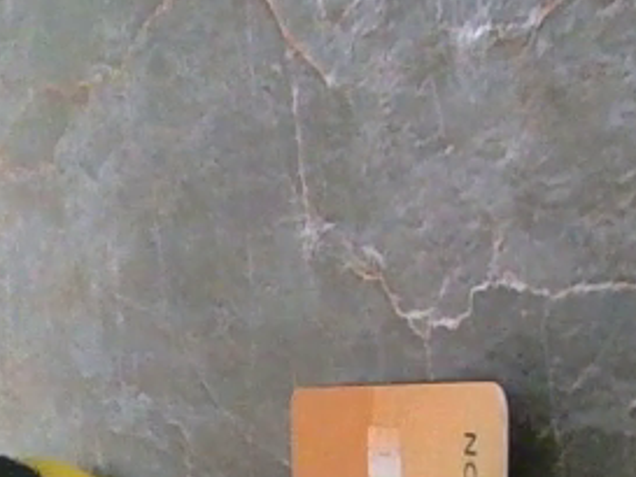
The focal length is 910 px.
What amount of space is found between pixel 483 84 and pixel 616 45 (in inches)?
0.70

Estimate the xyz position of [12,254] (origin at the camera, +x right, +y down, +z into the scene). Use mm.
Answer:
(-76, 5, 250)

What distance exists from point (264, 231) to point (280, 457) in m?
0.033

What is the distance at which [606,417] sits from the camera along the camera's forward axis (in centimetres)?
8.1

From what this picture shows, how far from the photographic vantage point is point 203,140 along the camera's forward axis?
0.150 meters

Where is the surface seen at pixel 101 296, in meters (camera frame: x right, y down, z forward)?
(-0.043, 0.012, 0.195)

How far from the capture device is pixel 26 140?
229 millimetres

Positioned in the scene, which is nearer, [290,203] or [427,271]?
[427,271]

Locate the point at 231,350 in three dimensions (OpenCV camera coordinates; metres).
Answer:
(-0.013, 0.018, 0.147)

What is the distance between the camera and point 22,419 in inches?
10.08

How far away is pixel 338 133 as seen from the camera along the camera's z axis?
118 millimetres

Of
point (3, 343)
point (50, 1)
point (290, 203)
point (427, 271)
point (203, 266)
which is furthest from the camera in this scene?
point (3, 343)

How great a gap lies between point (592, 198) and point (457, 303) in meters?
0.023

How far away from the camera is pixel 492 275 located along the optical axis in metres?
0.094

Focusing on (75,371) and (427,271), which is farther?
(75,371)

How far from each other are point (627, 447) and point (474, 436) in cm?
1.5

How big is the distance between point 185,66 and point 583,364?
0.305 ft

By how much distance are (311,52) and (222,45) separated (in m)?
0.025

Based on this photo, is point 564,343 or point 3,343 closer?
point 564,343

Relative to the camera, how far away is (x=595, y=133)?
0.082 m

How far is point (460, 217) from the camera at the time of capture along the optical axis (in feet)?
0.323

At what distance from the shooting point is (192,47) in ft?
0.499

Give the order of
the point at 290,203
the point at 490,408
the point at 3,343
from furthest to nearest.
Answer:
the point at 3,343
the point at 290,203
the point at 490,408
